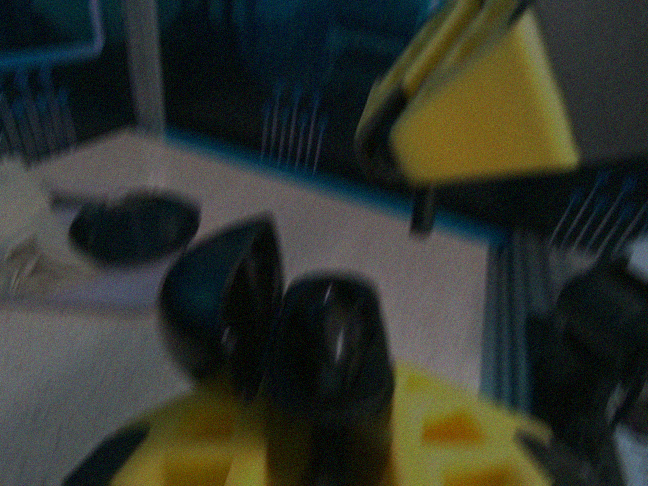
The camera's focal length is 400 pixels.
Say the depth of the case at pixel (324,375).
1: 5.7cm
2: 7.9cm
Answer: 1
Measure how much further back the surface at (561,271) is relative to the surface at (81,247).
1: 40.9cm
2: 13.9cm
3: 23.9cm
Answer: 2
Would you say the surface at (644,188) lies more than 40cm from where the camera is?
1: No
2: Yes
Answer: 2
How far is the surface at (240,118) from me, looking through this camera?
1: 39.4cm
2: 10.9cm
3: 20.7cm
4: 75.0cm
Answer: 4
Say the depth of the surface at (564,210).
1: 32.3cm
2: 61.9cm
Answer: 2
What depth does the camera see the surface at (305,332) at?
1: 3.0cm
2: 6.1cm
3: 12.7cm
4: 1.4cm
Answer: 2
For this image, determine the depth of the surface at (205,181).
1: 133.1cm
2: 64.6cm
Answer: 2
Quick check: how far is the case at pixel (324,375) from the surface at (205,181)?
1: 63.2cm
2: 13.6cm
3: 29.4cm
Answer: 1
